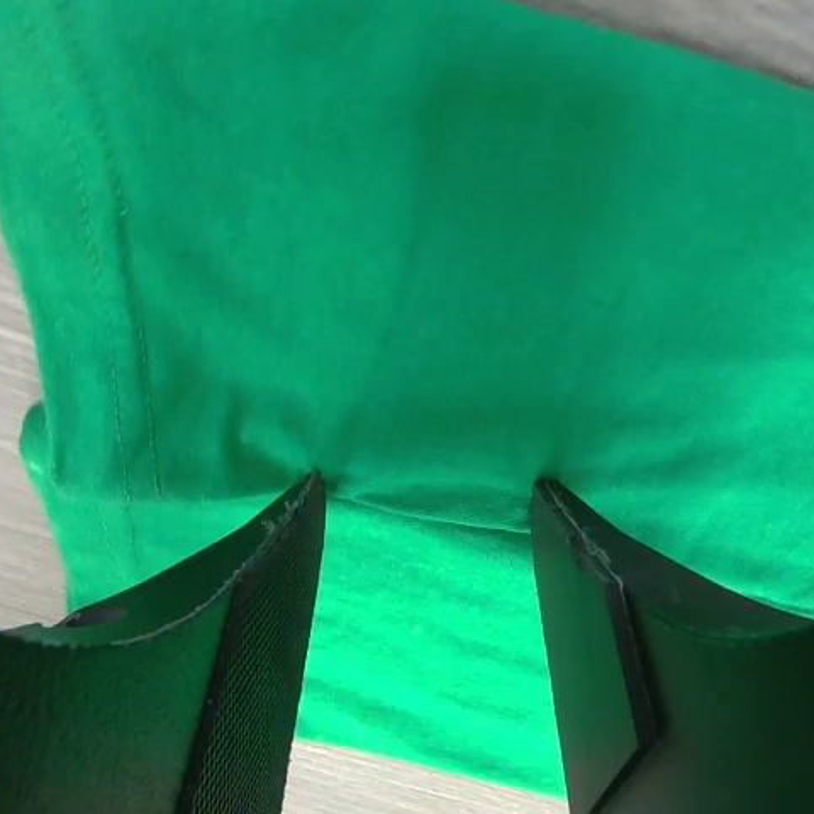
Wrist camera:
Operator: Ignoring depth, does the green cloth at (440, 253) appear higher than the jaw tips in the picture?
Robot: Yes.
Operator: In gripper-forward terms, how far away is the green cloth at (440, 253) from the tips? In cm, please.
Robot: 1.9 cm.
